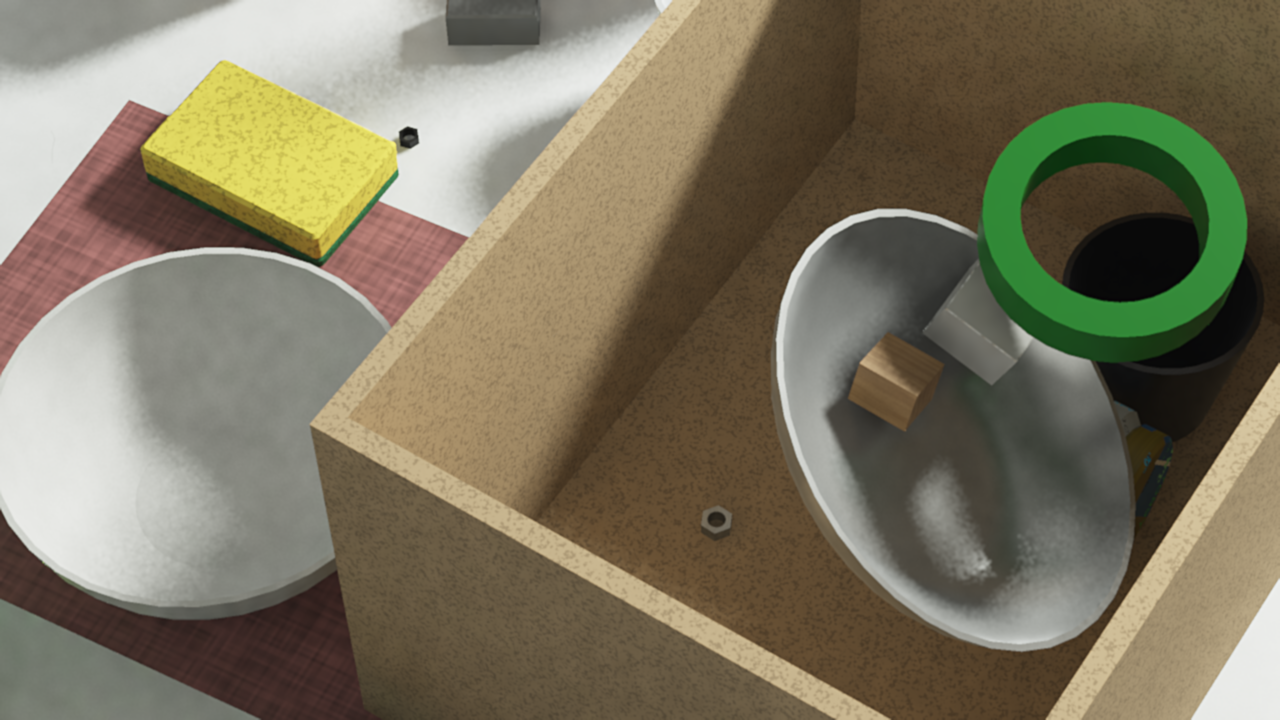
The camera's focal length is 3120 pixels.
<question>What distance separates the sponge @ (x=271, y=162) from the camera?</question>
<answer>1.48 m</answer>
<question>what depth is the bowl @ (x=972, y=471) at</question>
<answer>1.30 m</answer>
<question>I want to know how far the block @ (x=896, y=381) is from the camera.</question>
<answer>1.26 m</answer>
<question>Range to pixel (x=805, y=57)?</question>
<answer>1.42 m</answer>
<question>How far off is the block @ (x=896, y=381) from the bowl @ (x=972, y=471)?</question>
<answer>0.07 m</answer>
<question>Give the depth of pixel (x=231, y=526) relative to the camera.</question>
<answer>1.39 m</answer>
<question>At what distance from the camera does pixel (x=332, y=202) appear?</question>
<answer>1.47 m</answer>
